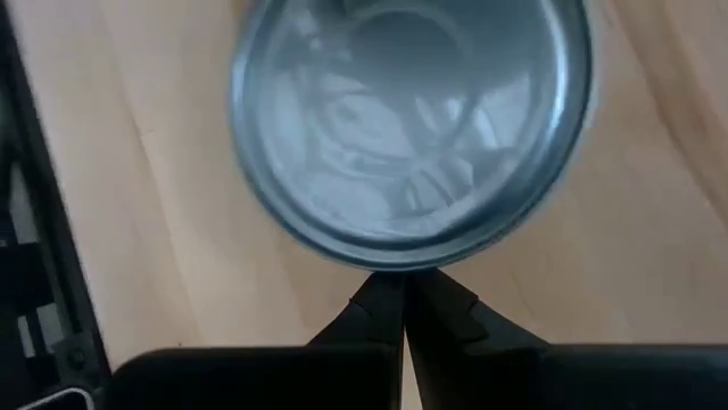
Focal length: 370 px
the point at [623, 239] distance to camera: 10.0 cm
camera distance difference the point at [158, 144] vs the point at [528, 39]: 6.2 cm
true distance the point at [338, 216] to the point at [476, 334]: 4.4 cm
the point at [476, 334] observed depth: 6.2 cm
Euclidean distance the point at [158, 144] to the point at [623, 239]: 16.5 cm
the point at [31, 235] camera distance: 16.5 cm
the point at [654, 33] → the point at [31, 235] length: 24.5 cm
